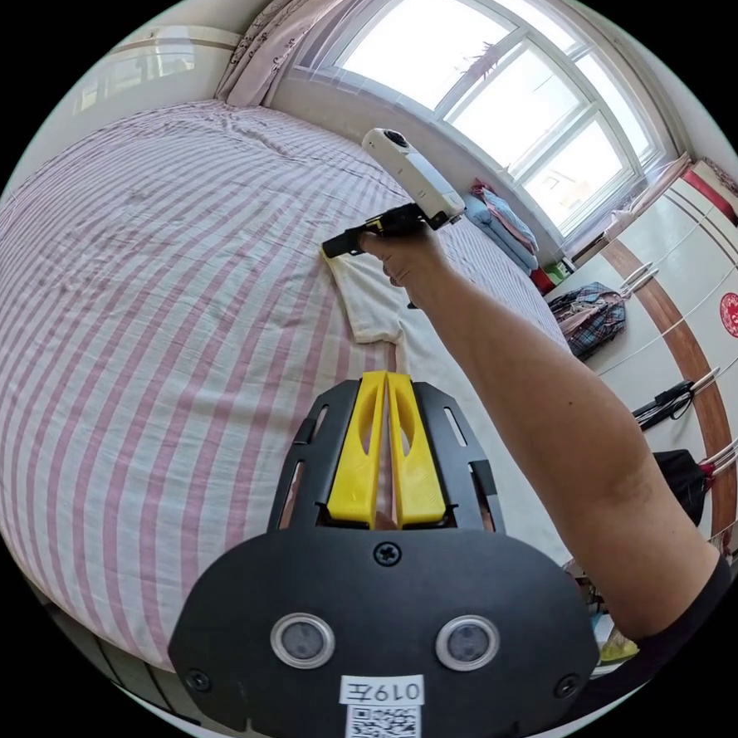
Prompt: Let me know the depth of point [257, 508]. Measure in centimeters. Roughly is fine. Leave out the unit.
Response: 18

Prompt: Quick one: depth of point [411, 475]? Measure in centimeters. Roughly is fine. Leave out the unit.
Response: 7

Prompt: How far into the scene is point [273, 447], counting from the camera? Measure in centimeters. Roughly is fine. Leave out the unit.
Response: 22

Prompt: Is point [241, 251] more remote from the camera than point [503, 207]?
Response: no

